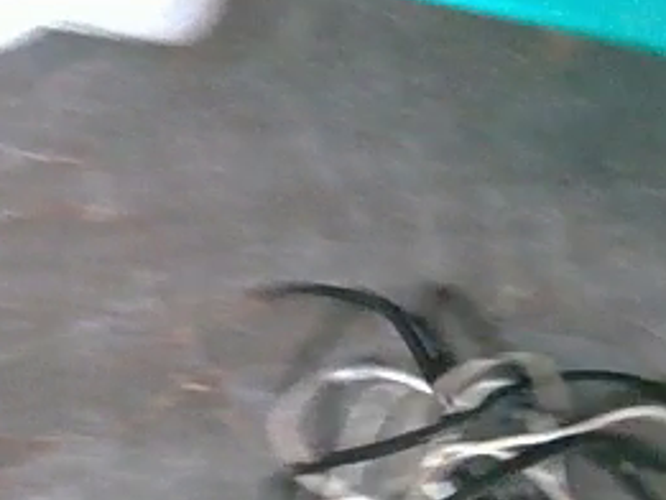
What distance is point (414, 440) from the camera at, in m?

I'd say 0.274 metres.

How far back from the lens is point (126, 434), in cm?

It's about 31.2 centimetres away.

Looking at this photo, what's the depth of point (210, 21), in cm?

Close to 32.8 centimetres.

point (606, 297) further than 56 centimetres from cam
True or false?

False.

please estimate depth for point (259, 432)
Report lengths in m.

Its depth is about 0.294 metres.

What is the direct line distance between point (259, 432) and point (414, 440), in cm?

Approximately 4.8 centimetres.

